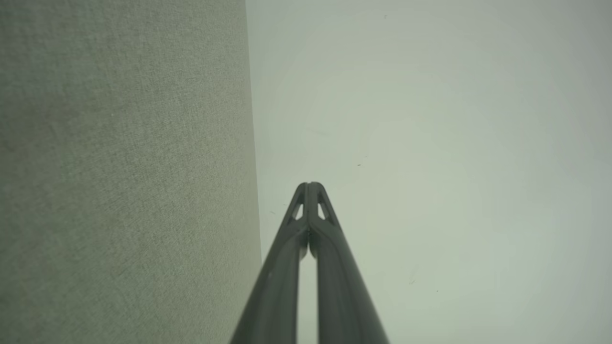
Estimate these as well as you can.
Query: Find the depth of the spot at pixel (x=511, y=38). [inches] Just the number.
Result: 16.8
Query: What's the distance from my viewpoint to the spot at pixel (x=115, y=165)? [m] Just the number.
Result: 0.120
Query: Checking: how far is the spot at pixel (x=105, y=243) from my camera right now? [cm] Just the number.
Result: 12.1
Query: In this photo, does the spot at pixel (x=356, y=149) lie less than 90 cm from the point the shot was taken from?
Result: Yes
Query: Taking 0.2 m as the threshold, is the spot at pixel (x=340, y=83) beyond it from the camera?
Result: Yes
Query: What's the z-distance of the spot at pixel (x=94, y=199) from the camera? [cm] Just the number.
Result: 11.2
